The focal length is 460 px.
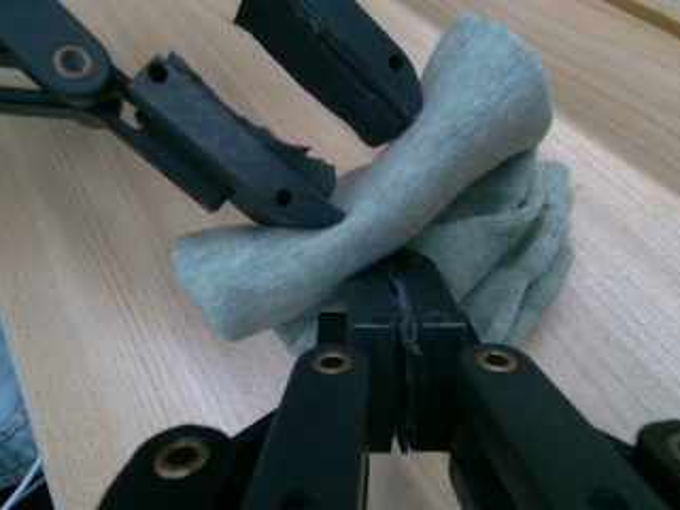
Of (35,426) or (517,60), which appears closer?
(517,60)

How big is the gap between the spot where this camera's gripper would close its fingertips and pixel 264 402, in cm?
4.4

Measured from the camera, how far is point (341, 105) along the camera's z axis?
95 mm

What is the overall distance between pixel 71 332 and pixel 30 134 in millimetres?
95

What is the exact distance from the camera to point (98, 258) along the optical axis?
5.94 inches

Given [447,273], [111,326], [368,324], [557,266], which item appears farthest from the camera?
[111,326]

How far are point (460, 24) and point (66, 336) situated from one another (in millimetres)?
137

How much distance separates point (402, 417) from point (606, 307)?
2.69 inches

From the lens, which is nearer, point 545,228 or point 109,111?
point 109,111

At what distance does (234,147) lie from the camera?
0.08m

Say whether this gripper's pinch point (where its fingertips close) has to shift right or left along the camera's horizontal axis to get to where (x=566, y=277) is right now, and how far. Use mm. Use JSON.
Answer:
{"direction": "right", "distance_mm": 46}

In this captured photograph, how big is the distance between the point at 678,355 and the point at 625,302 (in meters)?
0.01

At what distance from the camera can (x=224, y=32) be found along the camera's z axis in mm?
186

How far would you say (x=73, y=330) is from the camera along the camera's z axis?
0.464ft

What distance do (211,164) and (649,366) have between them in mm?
102

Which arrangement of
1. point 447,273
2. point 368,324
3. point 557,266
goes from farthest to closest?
point 557,266
point 447,273
point 368,324

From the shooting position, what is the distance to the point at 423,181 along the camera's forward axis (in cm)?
8.1

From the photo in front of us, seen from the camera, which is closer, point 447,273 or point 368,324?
point 368,324

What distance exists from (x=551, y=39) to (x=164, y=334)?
15.1 cm

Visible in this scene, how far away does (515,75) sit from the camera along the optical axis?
7.6 cm

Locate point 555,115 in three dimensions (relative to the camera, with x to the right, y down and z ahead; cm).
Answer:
(6.4, -4.1, 13.5)

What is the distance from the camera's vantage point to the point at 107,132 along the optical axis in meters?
0.18

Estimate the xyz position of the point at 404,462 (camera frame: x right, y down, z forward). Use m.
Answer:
(0.015, 0.047, 0.105)

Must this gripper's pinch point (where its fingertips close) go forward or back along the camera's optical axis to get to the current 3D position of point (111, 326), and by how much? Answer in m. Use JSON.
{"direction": "forward", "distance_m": 0.027}

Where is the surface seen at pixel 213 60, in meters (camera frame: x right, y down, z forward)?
(-0.049, -0.076, 0.180)

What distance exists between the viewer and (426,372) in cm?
6.4

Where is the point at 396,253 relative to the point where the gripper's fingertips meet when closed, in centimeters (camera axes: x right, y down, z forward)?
(0.0, -0.7, -2.6)
